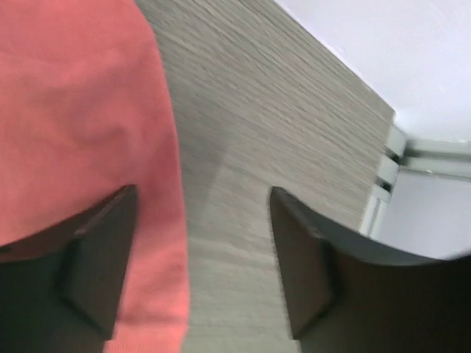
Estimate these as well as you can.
[INFO] depth of the cloth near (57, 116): 5.1 inches
[INFO] left/right shift for the cloth: left by 2.3 inches
